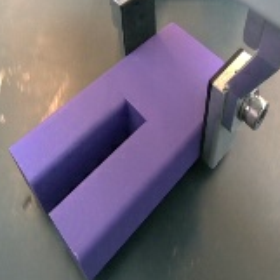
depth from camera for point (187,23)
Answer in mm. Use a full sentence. Looking through the camera, point (187,23) is about 200 mm away.
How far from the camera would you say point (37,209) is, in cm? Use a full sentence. From the lens, point (37,209) is about 13.2 cm away.
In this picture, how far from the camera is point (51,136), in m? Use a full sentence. The range from the camera to point (51,136) is 0.132 m.
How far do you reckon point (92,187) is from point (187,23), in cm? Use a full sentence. distance from point (92,187) to point (187,23) is roughly 12.6 cm
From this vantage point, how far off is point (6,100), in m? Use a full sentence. The distance from the camera to point (6,100) is 0.169 m.
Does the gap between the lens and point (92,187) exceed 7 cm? yes
